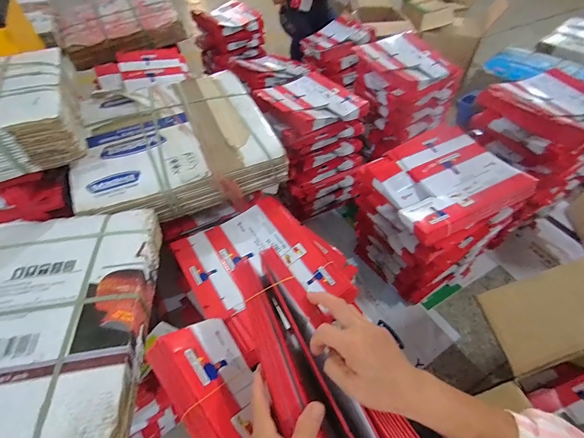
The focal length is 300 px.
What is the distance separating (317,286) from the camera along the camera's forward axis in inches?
26.58

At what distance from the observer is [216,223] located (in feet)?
2.996

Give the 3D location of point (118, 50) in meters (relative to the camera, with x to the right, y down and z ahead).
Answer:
(-0.714, -0.692, 1.230)

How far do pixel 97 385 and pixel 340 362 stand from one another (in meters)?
0.368

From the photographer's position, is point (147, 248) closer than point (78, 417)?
No

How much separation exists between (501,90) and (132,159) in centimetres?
116.9

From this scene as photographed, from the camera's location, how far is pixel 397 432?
315 mm

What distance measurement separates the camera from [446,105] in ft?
4.454

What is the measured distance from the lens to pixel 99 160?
75.0 cm

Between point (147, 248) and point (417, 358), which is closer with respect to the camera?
point (147, 248)

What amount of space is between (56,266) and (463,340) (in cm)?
116.2

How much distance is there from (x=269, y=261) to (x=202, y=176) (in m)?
0.402

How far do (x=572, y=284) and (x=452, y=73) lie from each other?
0.909 metres

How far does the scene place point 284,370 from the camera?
1.153ft

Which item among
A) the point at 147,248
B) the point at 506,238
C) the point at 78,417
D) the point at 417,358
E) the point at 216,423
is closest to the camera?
the point at 216,423

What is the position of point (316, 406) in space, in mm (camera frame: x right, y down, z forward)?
(26, 199, 318)

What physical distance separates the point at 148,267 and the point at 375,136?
119.6cm

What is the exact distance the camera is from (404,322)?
104.9cm

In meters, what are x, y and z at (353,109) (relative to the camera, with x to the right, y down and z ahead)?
(0.217, -0.388, 1.059)

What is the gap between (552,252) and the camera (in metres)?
1.199

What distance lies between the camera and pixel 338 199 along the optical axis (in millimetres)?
1289

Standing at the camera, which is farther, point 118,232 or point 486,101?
point 486,101

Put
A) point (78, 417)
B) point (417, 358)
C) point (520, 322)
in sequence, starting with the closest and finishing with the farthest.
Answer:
point (78, 417), point (520, 322), point (417, 358)
